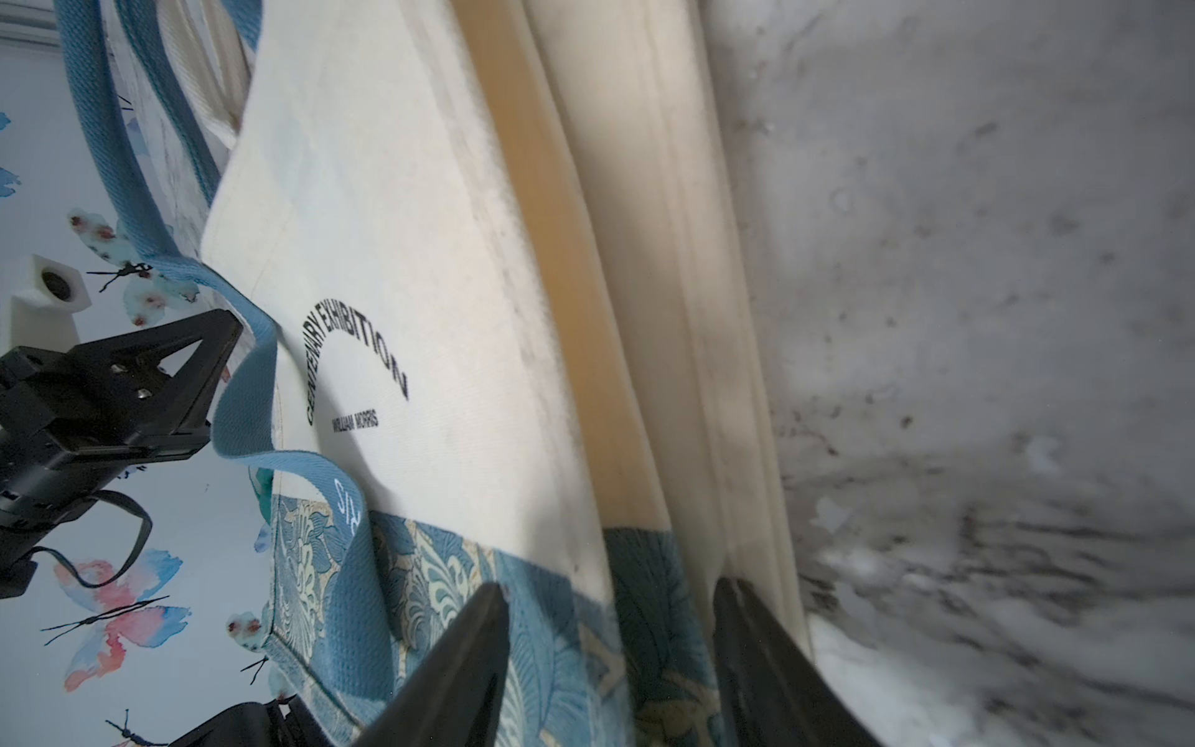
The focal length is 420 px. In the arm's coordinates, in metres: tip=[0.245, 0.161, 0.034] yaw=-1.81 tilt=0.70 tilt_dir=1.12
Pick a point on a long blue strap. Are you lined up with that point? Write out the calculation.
Long blue strap: pixel (358, 670)
Going straight down, the gripper lands at: (603, 609)
Error right in the picture ≈ -0.107 m
Error up in the picture ≈ -0.082 m
Picture right, in the arm's axes = (cos(yaw), sin(yaw)) = (cos(-1.81), sin(-1.81)) = (-0.237, -0.972)
Picture up, in the arm's axes = (-sin(yaw), cos(yaw)) = (0.972, -0.237)
Move = error right · picture right + error up · picture up = -0.107 · (-0.237, -0.972) + (-0.082) · (0.972, -0.237) = (-0.054, 0.123) m
New position = tip + move = (0.245, 0.161) + (-0.054, 0.123) = (0.191, 0.284) m
Distance to move = √((-0.054)² + 0.123²) = 0.134 m
Lined up (within 0.02 m)? 0.134 ≥ 0.02, so no
